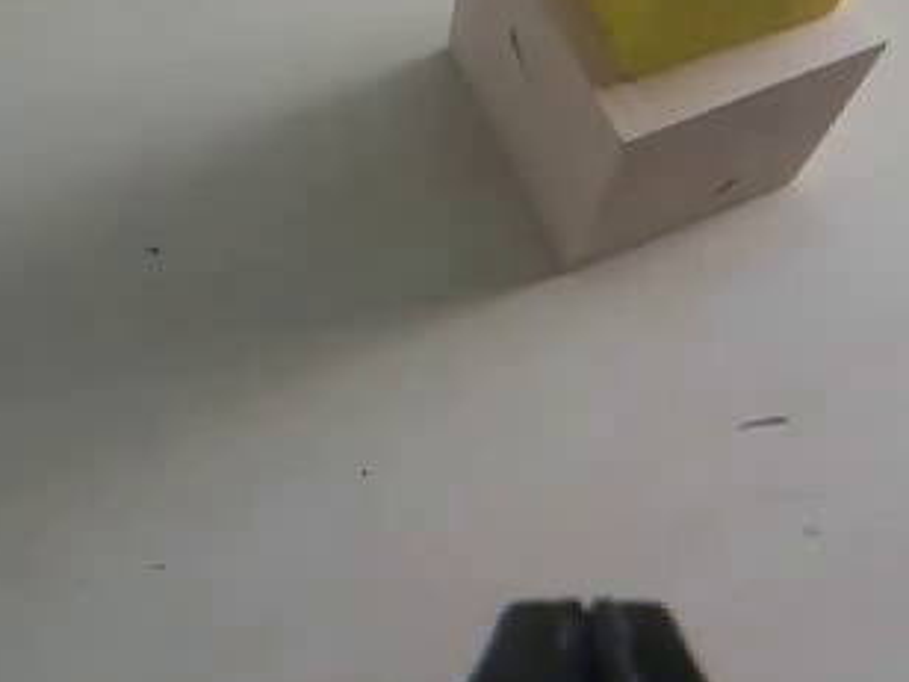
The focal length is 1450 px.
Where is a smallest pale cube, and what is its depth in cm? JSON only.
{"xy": [621, 160], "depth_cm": 35.0}
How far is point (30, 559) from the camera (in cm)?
35.8
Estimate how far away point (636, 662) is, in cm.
10.3
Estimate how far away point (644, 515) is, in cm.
38.8
